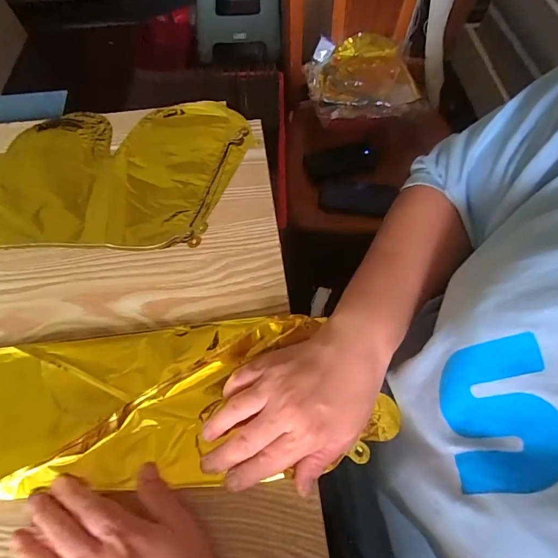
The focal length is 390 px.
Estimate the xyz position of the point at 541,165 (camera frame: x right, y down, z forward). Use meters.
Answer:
(0.162, -0.073, 0.256)

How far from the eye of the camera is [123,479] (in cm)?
31.0

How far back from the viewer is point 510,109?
301 millimetres

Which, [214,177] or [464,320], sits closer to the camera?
[464,320]

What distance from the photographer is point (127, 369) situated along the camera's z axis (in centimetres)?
34.1

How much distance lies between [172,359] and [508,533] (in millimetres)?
252

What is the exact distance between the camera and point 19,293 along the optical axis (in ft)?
1.227

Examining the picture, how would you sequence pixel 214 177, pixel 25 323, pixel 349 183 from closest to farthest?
1. pixel 25 323
2. pixel 214 177
3. pixel 349 183

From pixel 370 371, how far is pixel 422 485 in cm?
8.0

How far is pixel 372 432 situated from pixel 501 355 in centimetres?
14.6

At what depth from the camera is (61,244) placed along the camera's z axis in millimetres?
400

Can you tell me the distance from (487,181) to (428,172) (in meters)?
0.071

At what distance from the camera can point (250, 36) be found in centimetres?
180.9

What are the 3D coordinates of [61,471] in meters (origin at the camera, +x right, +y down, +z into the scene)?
(-0.175, 0.152, 0.304)

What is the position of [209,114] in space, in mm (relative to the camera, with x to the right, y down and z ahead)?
(-92, -215, 483)

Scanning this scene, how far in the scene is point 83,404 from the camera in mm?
329

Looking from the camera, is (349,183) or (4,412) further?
(349,183)

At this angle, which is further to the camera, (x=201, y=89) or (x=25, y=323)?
(x=201, y=89)

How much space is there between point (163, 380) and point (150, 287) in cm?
9.8

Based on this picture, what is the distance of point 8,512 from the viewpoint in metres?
0.297

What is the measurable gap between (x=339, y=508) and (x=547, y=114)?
374mm

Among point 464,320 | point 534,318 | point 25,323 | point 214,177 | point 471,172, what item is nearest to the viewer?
point 534,318

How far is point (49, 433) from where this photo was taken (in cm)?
32.0
